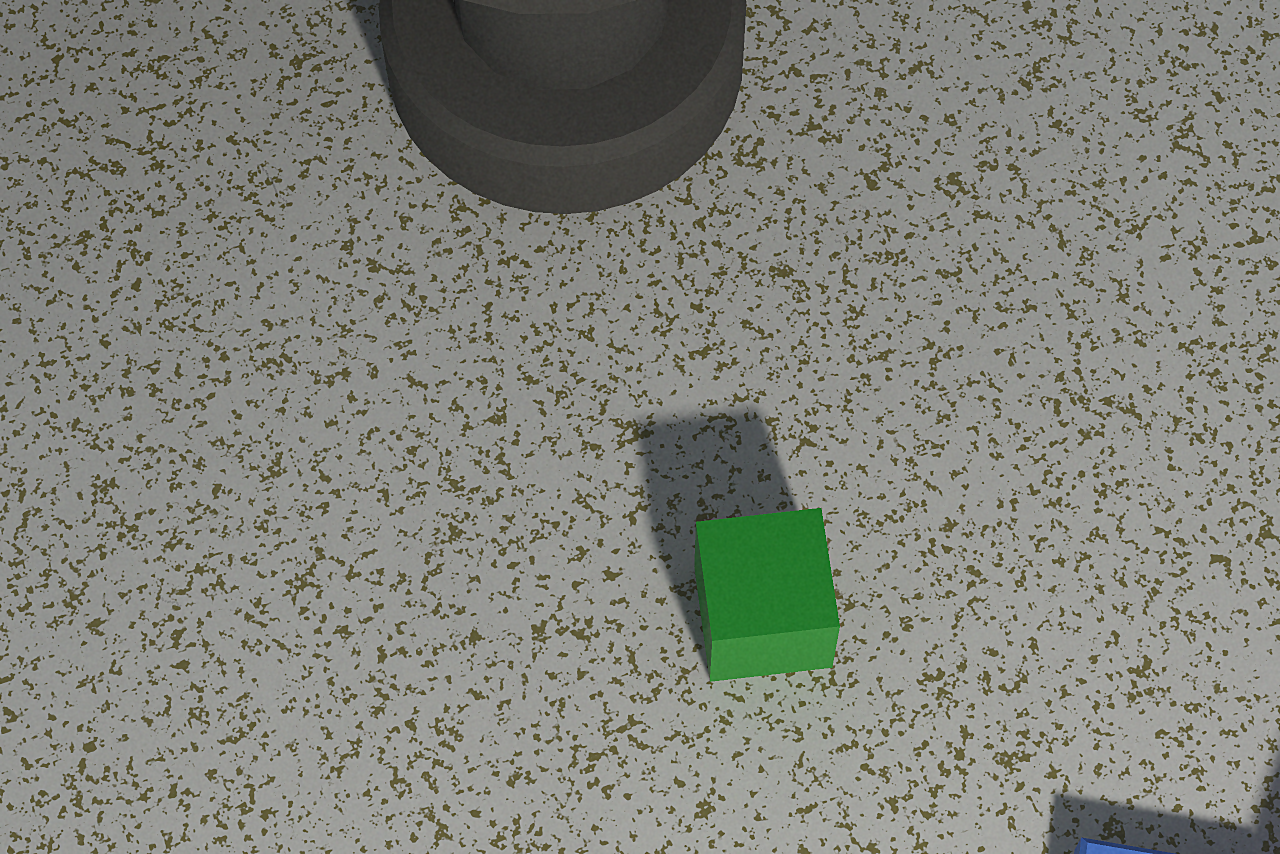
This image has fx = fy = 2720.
What's the distance from my viewpoint to the cube located at (766, 594)? -> 684 mm.
does the surface at (1024, 592) exceed 400 mm in distance from the camera
Answer yes or no. -> Yes.
How far does the surface at (679, 25) sit from the cube located at (766, 594)? -> 167 mm.
Estimate how far from the lens the surface at (537, 529) is. -> 726 mm.
distance the surface at (802, 563) and the surface at (537, 529) -> 79 mm.
Please tell me the depth of the surface at (787, 608) as seen from the camera. -> 682 mm.
dist the surface at (787, 608) to the surface at (279, 127)? -> 213 mm.
How far is the surface at (745, 652) to the surface at (1024, 592)? -> 81 mm.
